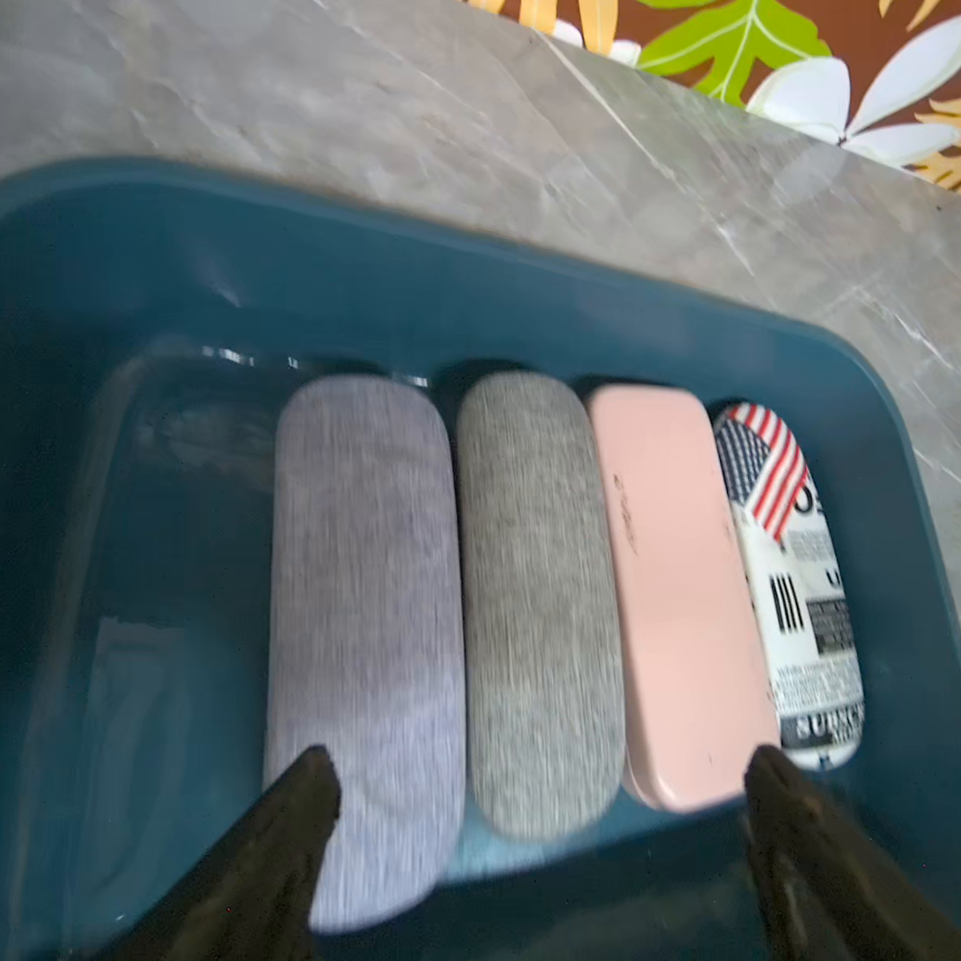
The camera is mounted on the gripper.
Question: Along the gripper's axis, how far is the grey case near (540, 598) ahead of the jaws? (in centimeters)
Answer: 9.0 centimeters

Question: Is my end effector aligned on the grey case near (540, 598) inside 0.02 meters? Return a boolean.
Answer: false

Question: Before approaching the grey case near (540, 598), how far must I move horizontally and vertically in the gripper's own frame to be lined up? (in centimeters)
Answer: right 0.1 centimeters and down 3.5 centimeters

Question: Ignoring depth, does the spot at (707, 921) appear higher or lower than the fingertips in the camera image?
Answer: lower

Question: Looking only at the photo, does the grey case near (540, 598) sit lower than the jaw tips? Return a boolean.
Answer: false

